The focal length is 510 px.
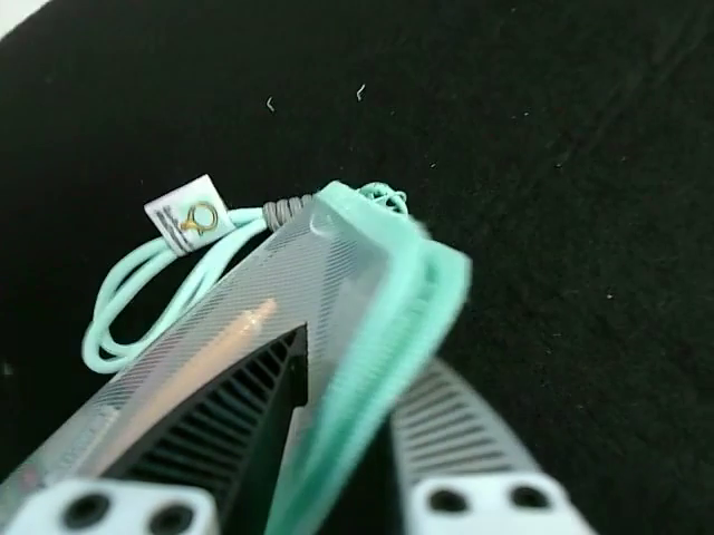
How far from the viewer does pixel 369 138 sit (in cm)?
23.8

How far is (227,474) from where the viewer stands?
8.5 centimetres

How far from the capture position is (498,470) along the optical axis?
0.08 metres

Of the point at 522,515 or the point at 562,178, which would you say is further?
the point at 562,178

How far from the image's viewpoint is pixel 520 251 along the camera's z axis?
212mm

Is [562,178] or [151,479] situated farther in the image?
[562,178]

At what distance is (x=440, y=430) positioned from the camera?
0.306 feet

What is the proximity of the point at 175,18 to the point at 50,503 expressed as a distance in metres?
0.26

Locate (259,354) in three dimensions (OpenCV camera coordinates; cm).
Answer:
(-2.0, 2.2, 11.8)

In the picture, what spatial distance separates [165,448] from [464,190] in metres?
0.17

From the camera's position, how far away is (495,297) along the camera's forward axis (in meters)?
0.21

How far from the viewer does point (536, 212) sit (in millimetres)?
215

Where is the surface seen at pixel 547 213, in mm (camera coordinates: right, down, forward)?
(85, -20, 214)

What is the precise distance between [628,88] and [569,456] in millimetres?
157

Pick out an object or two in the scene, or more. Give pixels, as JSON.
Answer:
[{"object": "pouch", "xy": [334, 269]}, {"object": "mint cord", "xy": [113, 304]}, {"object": "small white tag", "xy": [185, 216]}]

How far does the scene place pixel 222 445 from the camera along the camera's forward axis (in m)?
0.09

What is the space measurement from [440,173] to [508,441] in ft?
0.51

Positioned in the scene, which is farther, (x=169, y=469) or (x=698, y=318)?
(x=698, y=318)
